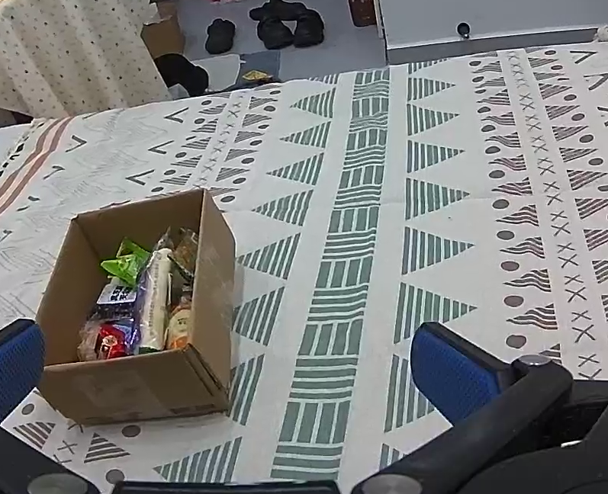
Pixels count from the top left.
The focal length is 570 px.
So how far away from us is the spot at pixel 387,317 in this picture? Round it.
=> 19 inches or so.
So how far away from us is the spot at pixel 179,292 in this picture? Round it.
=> 20 inches or so.
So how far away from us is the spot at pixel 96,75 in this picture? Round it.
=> 44 inches or so.
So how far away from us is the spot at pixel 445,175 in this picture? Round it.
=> 25 inches or so.
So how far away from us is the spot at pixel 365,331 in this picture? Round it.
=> 19 inches or so.
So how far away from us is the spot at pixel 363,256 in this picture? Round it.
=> 22 inches or so.
